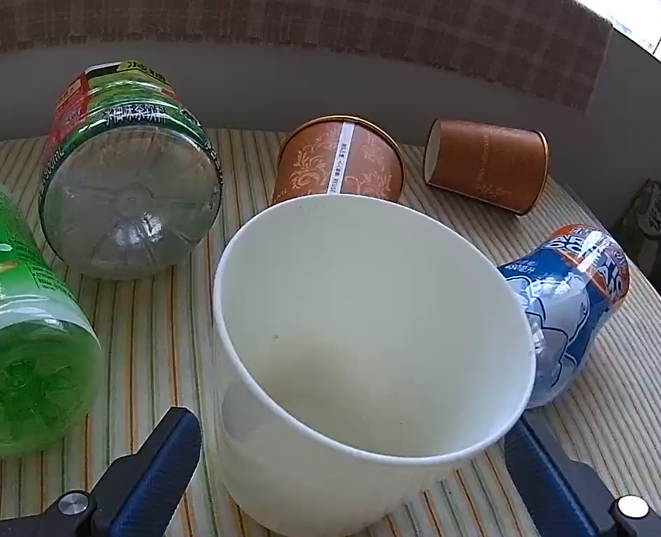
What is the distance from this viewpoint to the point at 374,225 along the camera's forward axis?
12.1 cm

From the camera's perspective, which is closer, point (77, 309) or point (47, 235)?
point (77, 309)

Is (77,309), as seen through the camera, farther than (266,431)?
Yes

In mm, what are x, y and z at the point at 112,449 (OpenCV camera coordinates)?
(-82, 65, 137)

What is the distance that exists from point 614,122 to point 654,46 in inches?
58.04

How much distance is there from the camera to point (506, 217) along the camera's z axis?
1.078 feet

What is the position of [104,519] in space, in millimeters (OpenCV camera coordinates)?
(-42, 45, 62)

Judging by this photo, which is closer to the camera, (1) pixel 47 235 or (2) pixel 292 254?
(2) pixel 292 254

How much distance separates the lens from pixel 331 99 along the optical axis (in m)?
0.375

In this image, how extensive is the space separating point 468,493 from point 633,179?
671 mm

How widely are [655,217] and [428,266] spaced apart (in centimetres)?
71.3

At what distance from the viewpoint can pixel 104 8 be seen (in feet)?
0.830

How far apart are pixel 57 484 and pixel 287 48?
337 mm

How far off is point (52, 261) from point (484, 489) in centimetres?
23.1

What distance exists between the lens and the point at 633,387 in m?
0.226

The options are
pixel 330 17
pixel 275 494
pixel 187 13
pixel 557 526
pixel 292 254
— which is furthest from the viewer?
pixel 330 17

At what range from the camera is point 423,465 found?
6.6 cm

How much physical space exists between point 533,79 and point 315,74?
0.788ft

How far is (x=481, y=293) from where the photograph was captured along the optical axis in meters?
0.112

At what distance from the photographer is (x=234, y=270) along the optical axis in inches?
3.70

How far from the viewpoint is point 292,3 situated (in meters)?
0.299

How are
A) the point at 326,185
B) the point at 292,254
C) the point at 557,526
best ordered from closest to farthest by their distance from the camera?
the point at 557,526
the point at 292,254
the point at 326,185

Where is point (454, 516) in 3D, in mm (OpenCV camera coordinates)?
(49, 98, 148)
